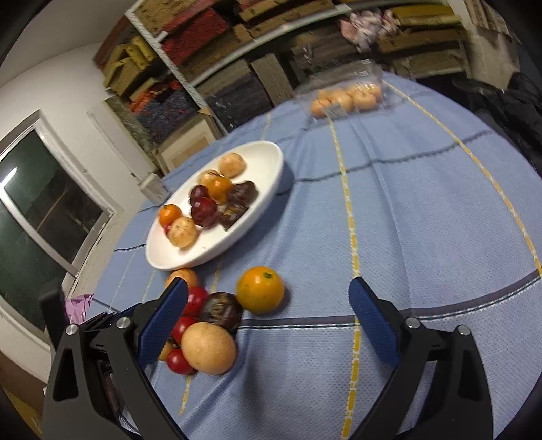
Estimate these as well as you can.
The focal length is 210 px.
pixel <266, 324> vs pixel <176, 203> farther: Pixel <176, 203>
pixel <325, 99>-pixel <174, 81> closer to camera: Pixel <325, 99>
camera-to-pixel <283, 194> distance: 0.260m
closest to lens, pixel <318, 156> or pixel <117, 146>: Pixel <318, 156>
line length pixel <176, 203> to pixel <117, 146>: 1.440m
